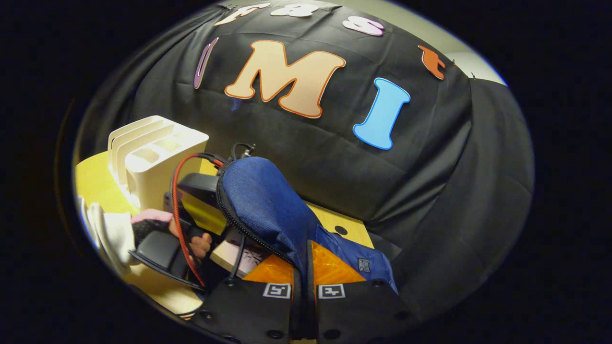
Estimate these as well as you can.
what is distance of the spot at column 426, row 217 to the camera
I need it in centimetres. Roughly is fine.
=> 47 cm
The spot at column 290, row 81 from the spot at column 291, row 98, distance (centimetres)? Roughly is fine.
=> 7 cm
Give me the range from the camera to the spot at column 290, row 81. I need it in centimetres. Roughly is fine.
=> 39 cm
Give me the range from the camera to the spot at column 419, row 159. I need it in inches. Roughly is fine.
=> 17 in
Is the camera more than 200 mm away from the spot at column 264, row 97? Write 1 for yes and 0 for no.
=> 1
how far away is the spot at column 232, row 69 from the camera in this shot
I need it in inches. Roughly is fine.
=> 15 in
